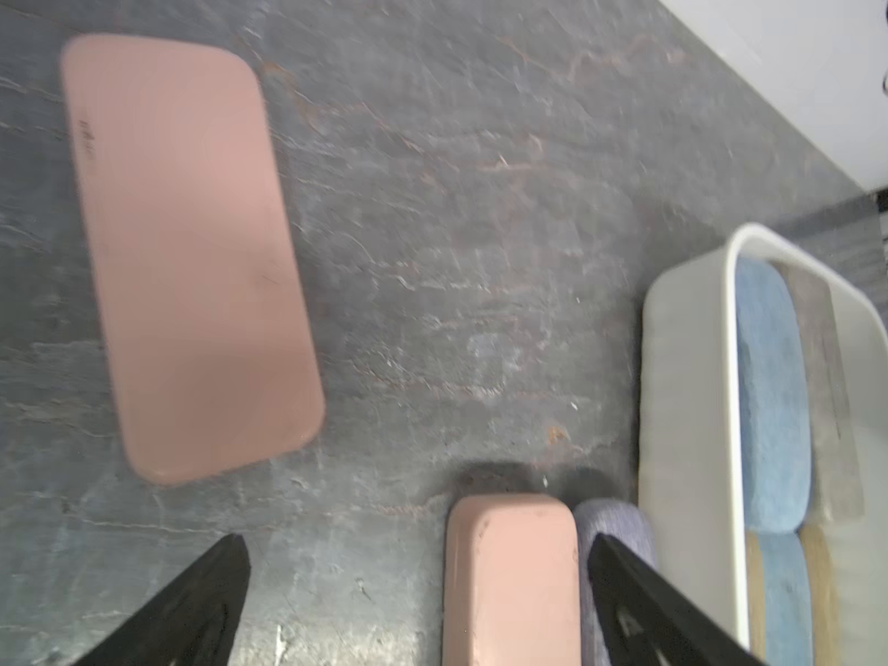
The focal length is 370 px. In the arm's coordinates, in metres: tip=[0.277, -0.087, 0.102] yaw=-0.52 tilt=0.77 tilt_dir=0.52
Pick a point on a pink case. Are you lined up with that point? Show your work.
Pink case: at (510, 577)
Spot straight below the gripper: (331, 482)
Gap right in the picture ≈ 0.082 m
Gap up in the picture ≈ -0.043 m
Picture right, in the arm's axes = (cos(yaw), sin(yaw)) = (cos(-0.52), sin(-0.52)) = (0.868, -0.497)
Picture up, in the arm's axes = (-sin(yaw), cos(yaw)) = (0.497, 0.868)
Move = gap right · picture right + gap up · picture up = 0.082 · (0.868, -0.497) + (-0.043) · (0.497, 0.868) = (0.050, -0.078) m
Goal = tip + move = (0.277, -0.087) + (0.050, -0.078) = (0.327, -0.165) m
Distance to move = √(0.050² + (-0.078)²) = 0.093 m
Lined up (within 0.02 m)? 0.093 ≥ 0.02, so no
